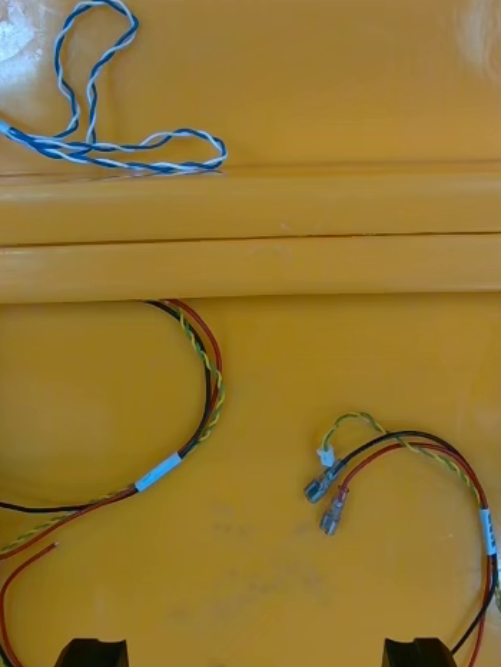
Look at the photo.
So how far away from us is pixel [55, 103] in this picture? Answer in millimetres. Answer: approx. 203mm
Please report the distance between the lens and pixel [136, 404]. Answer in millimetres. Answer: approx. 230mm
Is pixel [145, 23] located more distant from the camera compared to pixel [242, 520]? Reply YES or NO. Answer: NO
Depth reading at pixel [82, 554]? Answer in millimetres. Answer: approx. 249mm
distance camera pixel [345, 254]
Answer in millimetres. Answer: approx. 150mm
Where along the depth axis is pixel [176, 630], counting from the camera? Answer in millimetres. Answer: approx. 258mm
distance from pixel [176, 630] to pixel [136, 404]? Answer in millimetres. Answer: approx. 116mm
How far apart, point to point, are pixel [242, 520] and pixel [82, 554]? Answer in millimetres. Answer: approx. 75mm
